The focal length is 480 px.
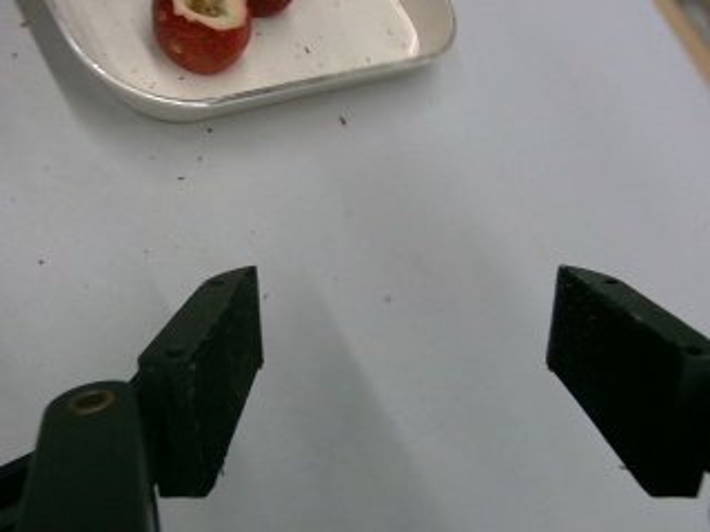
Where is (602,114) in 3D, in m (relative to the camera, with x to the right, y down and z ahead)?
(0.134, -0.082, 0.257)

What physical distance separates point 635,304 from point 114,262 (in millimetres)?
126

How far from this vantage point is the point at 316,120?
0.178 meters

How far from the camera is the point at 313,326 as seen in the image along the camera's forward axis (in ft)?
0.491

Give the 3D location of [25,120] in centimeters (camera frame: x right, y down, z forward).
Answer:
(-9.4, -4.1, 13.7)

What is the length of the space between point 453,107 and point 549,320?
3.91 inches

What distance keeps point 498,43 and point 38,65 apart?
19.9cm

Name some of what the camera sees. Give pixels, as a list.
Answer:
- tray [269, 76]

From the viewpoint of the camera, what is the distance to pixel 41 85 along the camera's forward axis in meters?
0.142

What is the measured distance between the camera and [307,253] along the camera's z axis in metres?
0.157

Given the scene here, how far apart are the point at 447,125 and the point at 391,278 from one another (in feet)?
0.260

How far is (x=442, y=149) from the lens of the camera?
19.9 cm

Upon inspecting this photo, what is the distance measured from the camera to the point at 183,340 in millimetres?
73

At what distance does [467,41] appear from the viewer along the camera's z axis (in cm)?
23.1

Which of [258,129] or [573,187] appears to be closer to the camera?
[258,129]

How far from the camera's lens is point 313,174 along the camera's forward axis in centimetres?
16.9

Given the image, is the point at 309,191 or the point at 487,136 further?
the point at 487,136

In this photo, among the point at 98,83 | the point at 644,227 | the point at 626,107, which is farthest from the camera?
the point at 626,107
